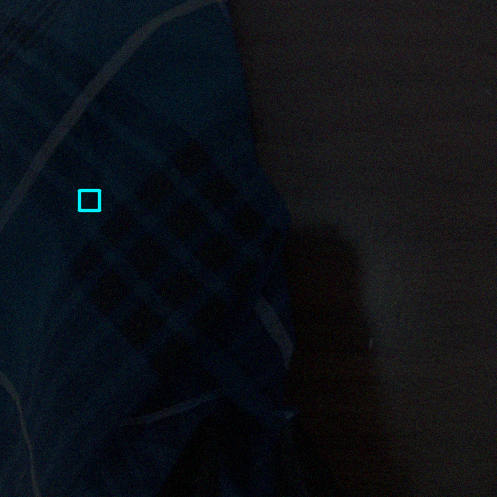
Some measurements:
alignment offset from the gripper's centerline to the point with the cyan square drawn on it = left: 0.043 metres / up: 0.060 metres
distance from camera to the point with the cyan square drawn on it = 0.091 metres
